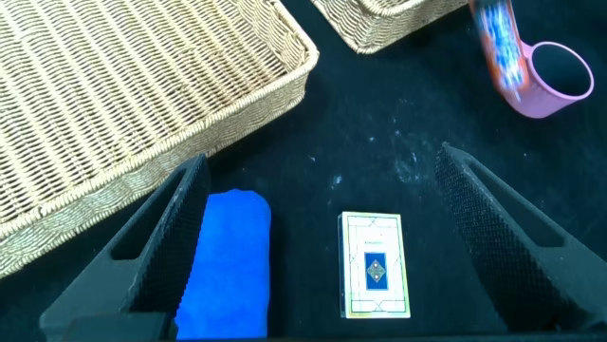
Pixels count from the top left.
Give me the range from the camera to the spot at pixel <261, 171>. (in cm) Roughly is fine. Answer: 32
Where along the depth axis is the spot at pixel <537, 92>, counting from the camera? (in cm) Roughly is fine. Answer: 37
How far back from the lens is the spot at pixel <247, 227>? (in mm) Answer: 245
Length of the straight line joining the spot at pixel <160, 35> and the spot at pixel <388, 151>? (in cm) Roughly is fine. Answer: 30
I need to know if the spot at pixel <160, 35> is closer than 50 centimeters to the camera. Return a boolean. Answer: True
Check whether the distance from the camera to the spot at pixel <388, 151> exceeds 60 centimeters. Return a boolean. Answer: False
